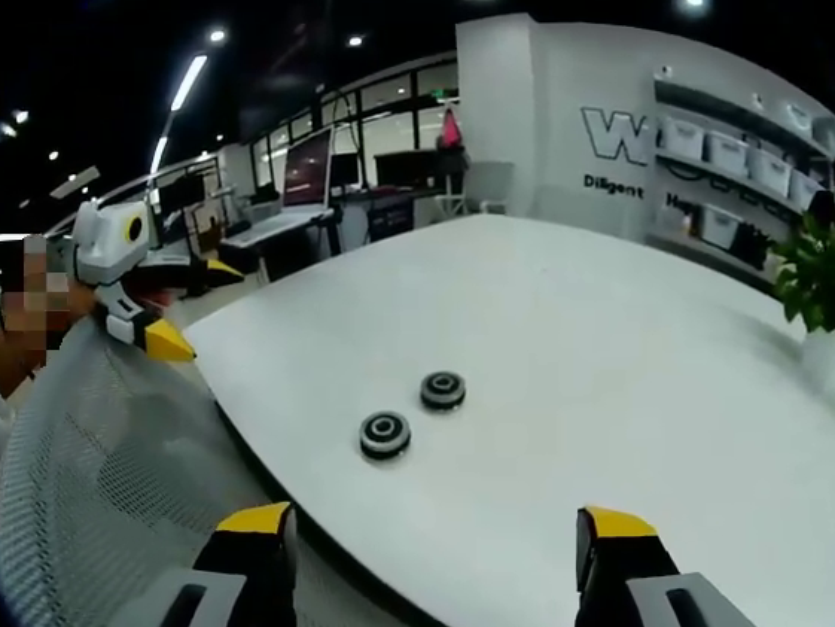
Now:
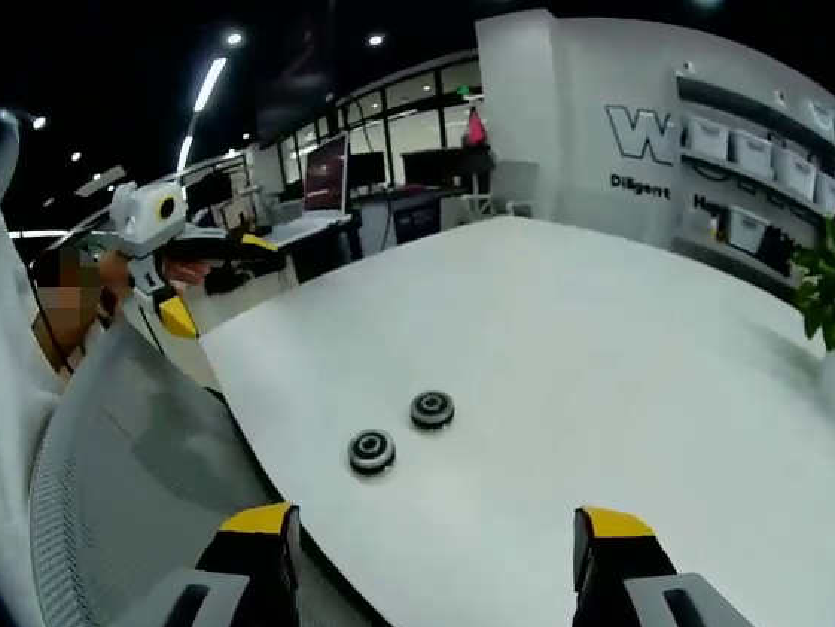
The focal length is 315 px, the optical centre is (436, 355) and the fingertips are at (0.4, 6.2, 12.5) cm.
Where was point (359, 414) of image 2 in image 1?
[361, 400]
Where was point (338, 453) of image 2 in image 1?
[348, 437]
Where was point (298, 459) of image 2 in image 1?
[301, 450]
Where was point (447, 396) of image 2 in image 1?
[458, 377]
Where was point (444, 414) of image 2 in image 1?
[455, 394]
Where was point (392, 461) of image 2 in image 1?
[407, 445]
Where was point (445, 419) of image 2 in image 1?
[457, 399]
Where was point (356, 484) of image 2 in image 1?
[369, 470]
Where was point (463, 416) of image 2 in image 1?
[473, 397]
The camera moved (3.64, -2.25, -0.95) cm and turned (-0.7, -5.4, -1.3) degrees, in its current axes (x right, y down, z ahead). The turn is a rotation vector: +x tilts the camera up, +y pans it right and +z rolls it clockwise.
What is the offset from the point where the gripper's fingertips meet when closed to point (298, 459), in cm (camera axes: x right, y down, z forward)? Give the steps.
In image 1: (301, 450)
Lens distortion: too large to triangulate
Depth by eye ≈ 27.8 cm
Right of the camera ≈ -13.7 cm
Down from the camera ≈ 10.3 cm
Offset = (right, down, depth) - fingertips = (-13.7, 10.3, 27.8) - (0.4, 6.2, 12.5) = (-14.1, 4.1, 15.3) cm
Between the fingers? no
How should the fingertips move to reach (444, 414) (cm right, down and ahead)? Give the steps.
In image 1: (455, 394)
Lens distortion: small
Without the rotation = (455, 394) rotated by (0.7, 5.4, 1.3) degrees = (484, 391)
Parallax in x = 484 - 444 = 40 px
Pixels from centre = 484 - 436 = 48 px
Depth = (focal length * move right - pixels from centre * move ahead) / parallax = (315 * 3.64 - 48 * (-0.95)) / 40 = (1146.6 - (-45.6)) / 40 = 1192.2 / 40 = 29.8 cm
Right of the camera = (x - centre x) * depth / focal length = (444 - 436) * 29.8 / 315 = 0.8 cm
Down from the camera = (y - centre y) * depth / focal length = (414 - 355) * 29.8 / 315 = 5.6 cm
Offset = (right, down, depth) - fingertips = (0.8, 5.6, 29.8) - (0.4, 6.2, 12.5) = (0.4, -0.6, 17.3) cm
Between the fingers? no
